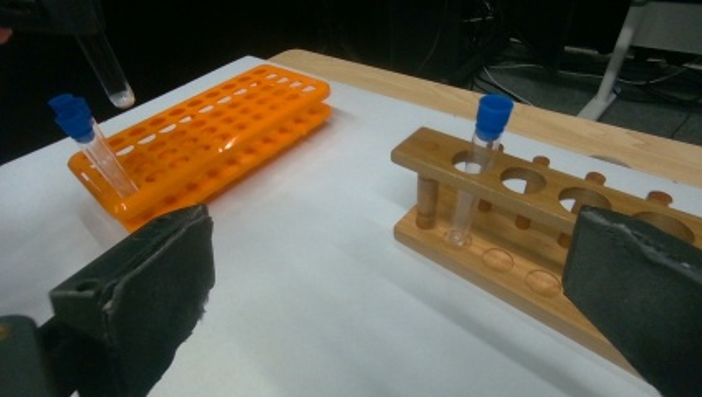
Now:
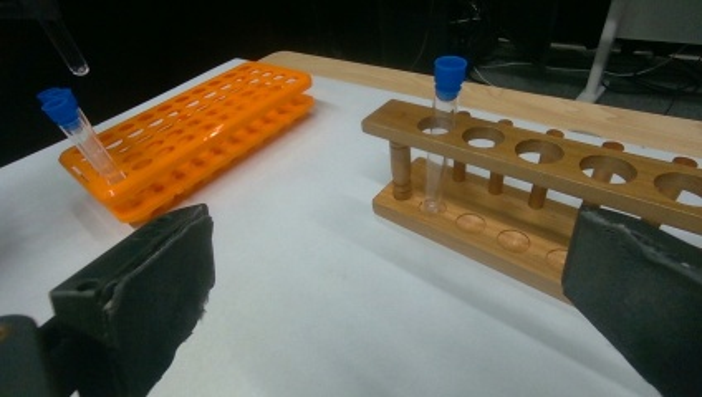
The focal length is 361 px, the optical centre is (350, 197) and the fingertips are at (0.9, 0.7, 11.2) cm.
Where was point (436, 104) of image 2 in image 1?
[475, 141]
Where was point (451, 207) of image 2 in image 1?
[477, 240]
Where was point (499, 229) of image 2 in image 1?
[527, 268]
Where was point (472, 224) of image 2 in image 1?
[499, 260]
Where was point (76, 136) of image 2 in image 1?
[86, 143]
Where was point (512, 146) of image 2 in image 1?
[555, 194]
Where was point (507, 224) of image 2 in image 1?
[536, 263]
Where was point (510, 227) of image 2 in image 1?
[540, 267]
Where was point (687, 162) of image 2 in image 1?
out of view
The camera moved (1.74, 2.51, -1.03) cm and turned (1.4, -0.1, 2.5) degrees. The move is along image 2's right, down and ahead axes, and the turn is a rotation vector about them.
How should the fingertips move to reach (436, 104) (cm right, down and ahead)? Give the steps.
In image 1: (475, 141)
Lens distortion: small
Corrected for the turn = (475, 141) rotated by (-1.4, 0.1, -2.5) degrees = (473, 145)
Parallax in y = 145 - 104 = 41 px
Pixels from centre = 145 - 197 = -52 px
Depth = (focal length * move down - pixels from centre * move ahead) / parallax = (361 * 2.51 - (-52) * (-1.03)) / 41 = (906.11 - 53.56) / 41 = 852.55 / 41 = 20.8 cm
Right of the camera = (x - centre x) * depth / focal length = (436 - 350) * 20.8 / 361 = 5.0 cm
Down from the camera = (y - centre y) * depth / focal length = (104 - 197) * 20.8 / 361 = -5.4 cm
Offset = (right, down, depth) - fingertips = (5.0, -5.4, 20.8) - (0.9, 0.7, 11.2) = (4.1, -6.1, 9.6) cm
If I closed now, would that point be between the fingertips? no
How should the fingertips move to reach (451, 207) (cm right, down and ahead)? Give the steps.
In image 1: (477, 240)
Lens distortion: small
Corrected for the turn = (477, 240) rotated by (-1.4, 0.1, -2.5) degrees = (480, 243)
Parallax in y = 243 - 207 = 36 px
Pixels from centre = 243 - 197 = 46 px
Depth = (focal length * move down - pixels from centre * move ahead) / parallax = (361 * 2.51 - 46 * (-1.03)) / 36 = (906.11 - (-47.38)) / 36 = 953.49 / 36 = 26.5 cm
Right of the camera = (x - centre x) * depth / focal length = (451 - 350) * 26.5 / 361 = 7.4 cm
Down from the camera = (y - centre y) * depth / focal length = (207 - 197) * 26.5 / 361 = 0.7 cm
Offset = (right, down, depth) - fingertips = (7.4, 0.7, 26.5) - (0.9, 0.7, 11.2) = (6.5, 0.0, 15.3) cm
If I closed now, would that point be between the fingertips? no
